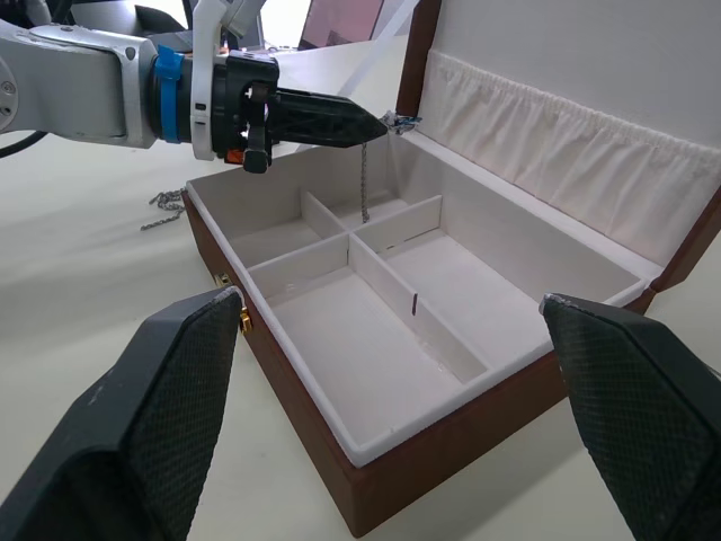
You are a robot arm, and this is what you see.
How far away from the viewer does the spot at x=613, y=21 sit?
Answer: 217 millimeters
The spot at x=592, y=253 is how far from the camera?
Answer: 229 millimeters
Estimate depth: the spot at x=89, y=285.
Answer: 297 millimeters
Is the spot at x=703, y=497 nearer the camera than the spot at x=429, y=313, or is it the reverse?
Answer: The spot at x=703, y=497
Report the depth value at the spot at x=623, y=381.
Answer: 74 millimeters
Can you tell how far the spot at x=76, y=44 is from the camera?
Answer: 222 millimeters
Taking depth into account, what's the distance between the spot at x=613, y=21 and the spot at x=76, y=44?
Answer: 271 millimeters
